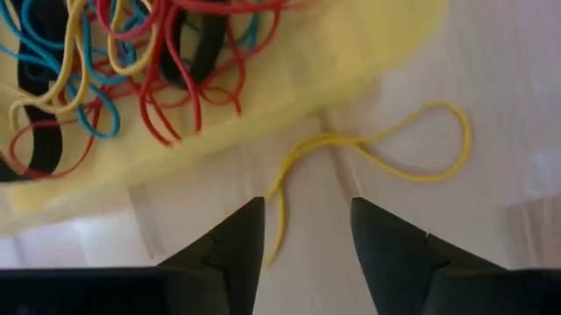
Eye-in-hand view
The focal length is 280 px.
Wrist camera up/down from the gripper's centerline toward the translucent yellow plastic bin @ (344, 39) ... up
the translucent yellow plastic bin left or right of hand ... right
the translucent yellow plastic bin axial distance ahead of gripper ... 49 mm
